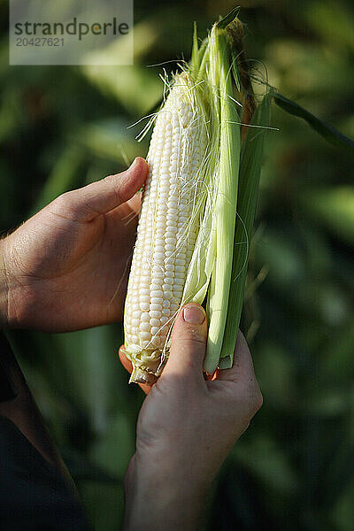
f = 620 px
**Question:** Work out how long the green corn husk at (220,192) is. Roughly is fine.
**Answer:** 0.24 meters

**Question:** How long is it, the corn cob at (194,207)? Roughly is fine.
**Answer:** 0.25 meters

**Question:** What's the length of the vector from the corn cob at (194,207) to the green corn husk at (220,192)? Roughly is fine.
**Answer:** 0.02 meters

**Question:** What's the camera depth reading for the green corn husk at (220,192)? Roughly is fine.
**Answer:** 0.41 meters

